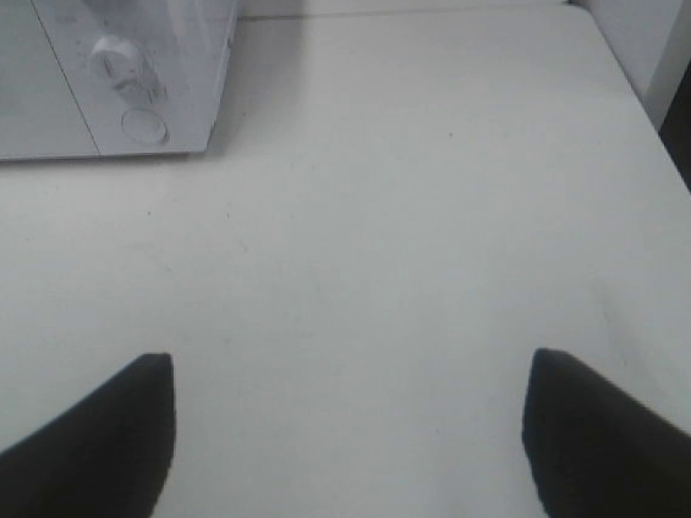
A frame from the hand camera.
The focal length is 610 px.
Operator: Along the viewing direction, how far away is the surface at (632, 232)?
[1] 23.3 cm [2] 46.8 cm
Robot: [2]
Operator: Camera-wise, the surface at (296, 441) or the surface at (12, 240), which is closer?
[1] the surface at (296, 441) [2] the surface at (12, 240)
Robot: [1]
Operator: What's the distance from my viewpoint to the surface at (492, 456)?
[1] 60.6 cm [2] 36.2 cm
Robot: [2]
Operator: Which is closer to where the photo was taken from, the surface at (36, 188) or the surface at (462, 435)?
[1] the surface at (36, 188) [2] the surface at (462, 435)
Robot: [2]
